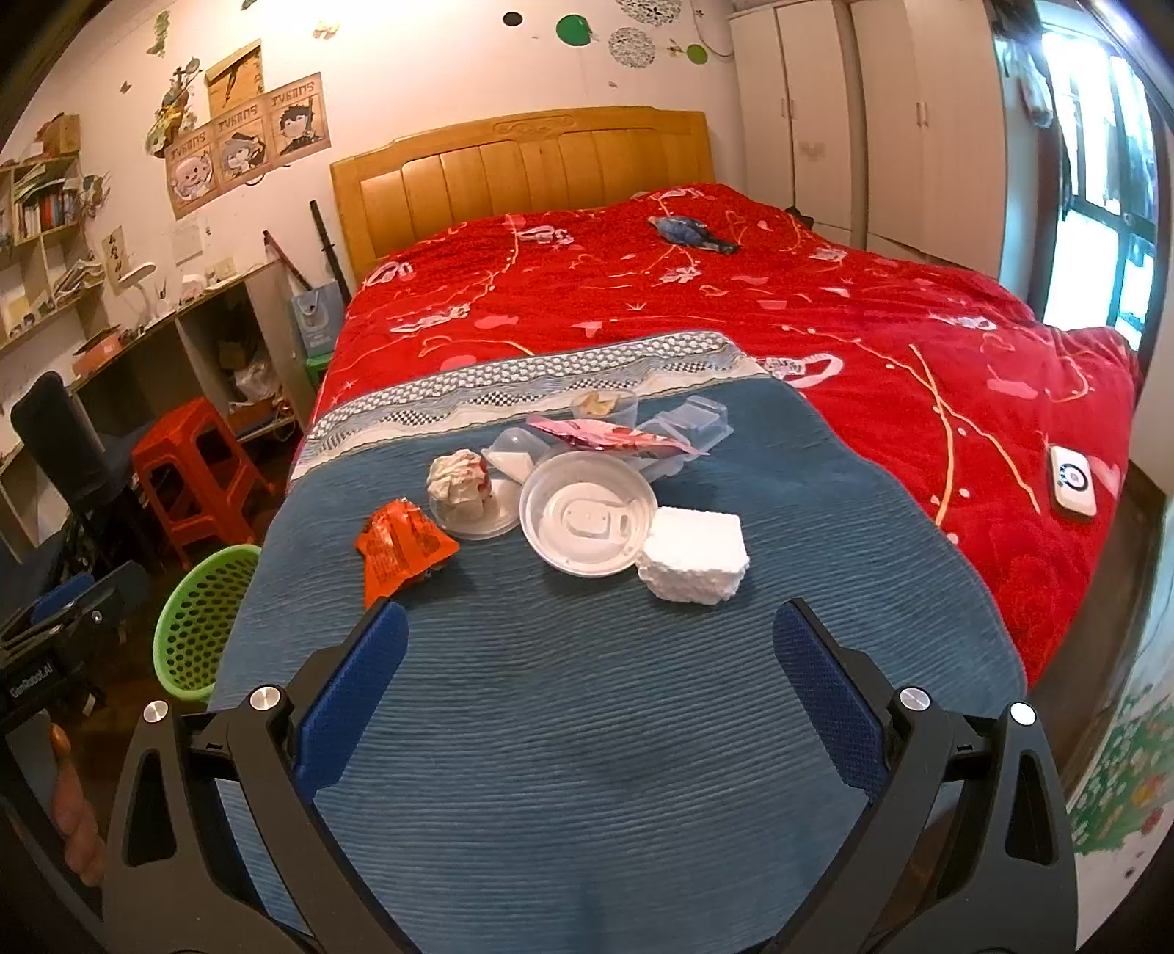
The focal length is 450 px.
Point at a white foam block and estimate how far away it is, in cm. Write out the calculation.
Pixel: (694, 555)
Opposite edges: (641, 551), (748, 563)
Apparent size = √((748 - 641)² + (563 - 551)²) = 108 px
Real size ≈ 6.4 cm
Distance from the camera = focal length × real size / apparent size = 450 × 6.4 / 108 = 26.7 cm
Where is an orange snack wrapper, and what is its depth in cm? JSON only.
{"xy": [400, 551], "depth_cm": 31.2}
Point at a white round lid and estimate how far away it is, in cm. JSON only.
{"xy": [588, 514], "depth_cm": 31.6}
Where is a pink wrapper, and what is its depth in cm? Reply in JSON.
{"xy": [613, 437], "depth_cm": 34.8}
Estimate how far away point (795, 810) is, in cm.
15.5
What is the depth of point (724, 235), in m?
1.292
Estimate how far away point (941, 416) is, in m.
0.426
